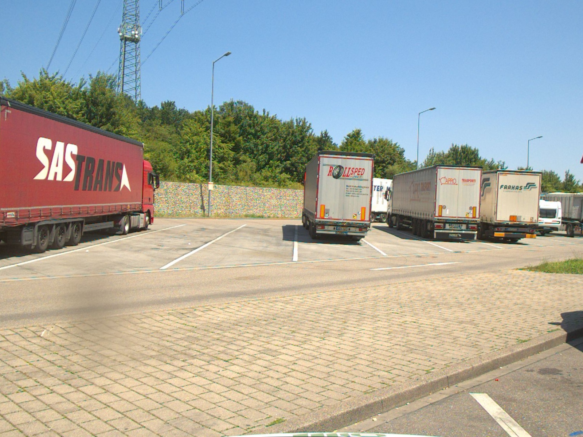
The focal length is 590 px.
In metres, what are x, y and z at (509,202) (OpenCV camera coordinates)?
(12.31, -0.87, 32.78)

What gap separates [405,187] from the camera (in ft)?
133

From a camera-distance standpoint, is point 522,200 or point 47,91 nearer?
point 522,200

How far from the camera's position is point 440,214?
105 feet

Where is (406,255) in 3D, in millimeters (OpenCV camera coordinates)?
(4396, 1353, 22299)

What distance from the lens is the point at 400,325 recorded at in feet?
24.5

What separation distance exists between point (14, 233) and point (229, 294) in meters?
8.91

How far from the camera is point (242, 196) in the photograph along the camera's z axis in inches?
2030

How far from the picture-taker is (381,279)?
531 inches

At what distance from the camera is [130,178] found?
26.3m

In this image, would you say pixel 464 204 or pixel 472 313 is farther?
pixel 464 204

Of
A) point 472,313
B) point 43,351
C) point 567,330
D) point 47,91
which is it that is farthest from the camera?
point 47,91

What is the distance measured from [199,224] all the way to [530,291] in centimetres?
2952

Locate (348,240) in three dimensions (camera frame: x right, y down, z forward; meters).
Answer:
(2.84, 1.04, 29.47)

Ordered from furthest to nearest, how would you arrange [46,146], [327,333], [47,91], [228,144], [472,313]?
[228,144], [47,91], [46,146], [472,313], [327,333]

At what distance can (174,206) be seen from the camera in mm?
46506

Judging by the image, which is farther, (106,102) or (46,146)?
(106,102)

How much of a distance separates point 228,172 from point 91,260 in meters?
37.3

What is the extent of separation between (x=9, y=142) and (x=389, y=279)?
1016 centimetres

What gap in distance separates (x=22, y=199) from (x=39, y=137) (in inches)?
76.8

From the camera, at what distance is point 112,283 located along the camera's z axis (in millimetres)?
12073

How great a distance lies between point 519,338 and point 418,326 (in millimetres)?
1236

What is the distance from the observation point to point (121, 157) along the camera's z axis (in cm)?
2474
